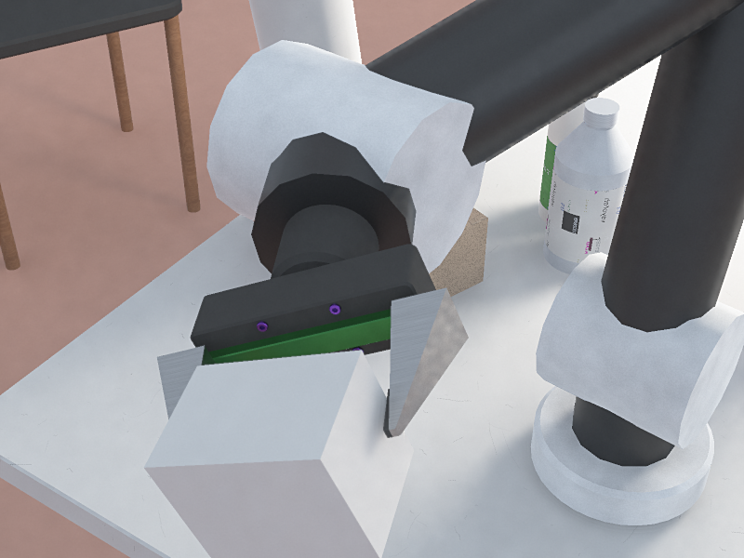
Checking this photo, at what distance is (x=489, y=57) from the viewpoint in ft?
1.793

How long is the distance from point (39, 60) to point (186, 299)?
2014 millimetres

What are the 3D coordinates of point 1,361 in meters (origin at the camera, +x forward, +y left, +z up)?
(1.885, 0.646, -0.144)

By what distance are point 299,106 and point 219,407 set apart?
188 mm

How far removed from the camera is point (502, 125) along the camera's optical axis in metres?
0.556

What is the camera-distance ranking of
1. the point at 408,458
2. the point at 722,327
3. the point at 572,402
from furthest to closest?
the point at 572,402 > the point at 722,327 > the point at 408,458

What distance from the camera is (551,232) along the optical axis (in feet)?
3.285

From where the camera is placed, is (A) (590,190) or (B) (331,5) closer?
(B) (331,5)

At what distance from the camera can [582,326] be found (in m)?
0.726

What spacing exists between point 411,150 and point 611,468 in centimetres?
36.0

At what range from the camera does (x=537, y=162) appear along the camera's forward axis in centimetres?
116.1

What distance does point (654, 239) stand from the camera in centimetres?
68.0

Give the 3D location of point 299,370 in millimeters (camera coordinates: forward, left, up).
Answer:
(403, 27, -34)

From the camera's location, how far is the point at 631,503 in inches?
29.82

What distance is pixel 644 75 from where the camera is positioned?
1.317m

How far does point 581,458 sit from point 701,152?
9.84 inches

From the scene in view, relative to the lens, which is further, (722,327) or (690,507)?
(690,507)

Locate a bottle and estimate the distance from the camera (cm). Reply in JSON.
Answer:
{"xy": [587, 187], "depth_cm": 94.5}
